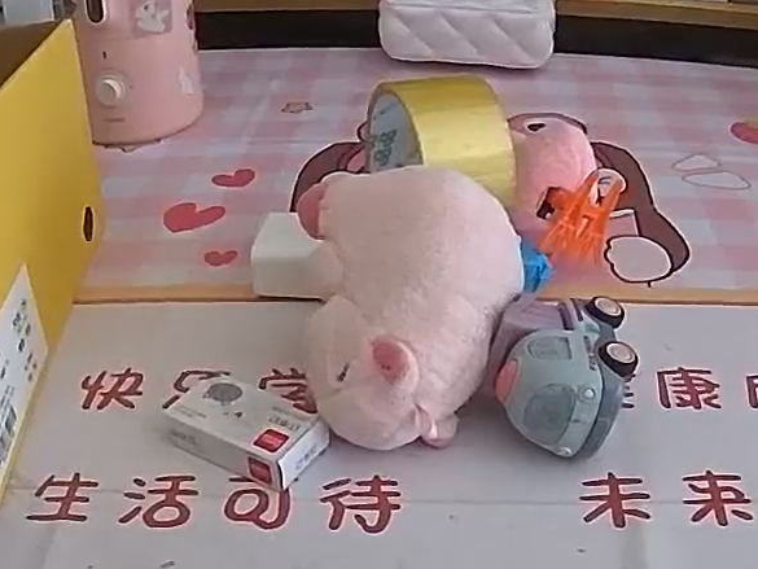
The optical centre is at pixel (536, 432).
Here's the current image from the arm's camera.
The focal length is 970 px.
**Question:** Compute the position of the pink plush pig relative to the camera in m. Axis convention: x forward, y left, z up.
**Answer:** 0.329, 0.026, 0.032

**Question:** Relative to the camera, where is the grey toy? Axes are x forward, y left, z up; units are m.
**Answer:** 0.325, -0.026, 0.004

